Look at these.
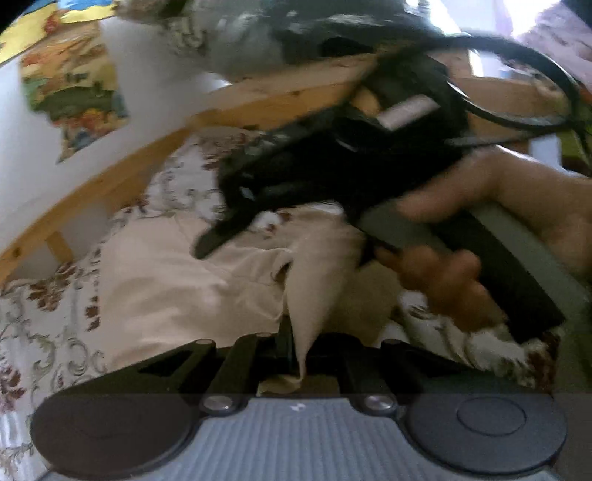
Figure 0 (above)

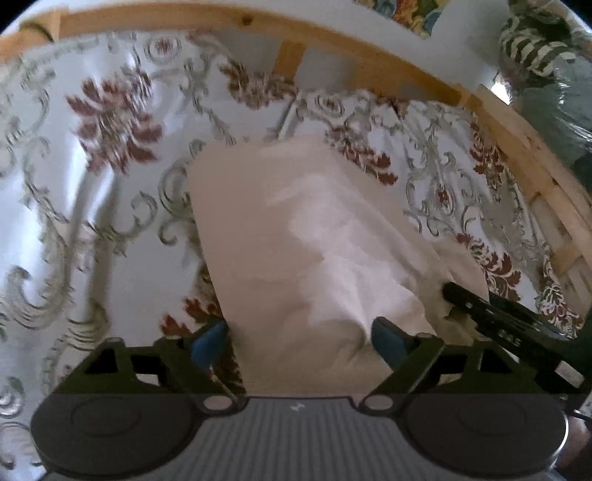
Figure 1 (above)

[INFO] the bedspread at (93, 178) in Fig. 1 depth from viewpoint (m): 0.205
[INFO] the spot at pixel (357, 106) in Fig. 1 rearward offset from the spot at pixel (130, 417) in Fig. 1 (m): 0.452
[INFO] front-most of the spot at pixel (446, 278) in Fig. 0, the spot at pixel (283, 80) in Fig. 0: spot at pixel (446, 278) in Fig. 0
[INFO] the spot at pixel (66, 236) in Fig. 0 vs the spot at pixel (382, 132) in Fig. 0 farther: spot at pixel (66, 236) in Fig. 0
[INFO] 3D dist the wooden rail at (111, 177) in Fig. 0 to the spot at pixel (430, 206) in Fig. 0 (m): 0.713
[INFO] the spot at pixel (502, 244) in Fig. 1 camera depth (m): 0.420
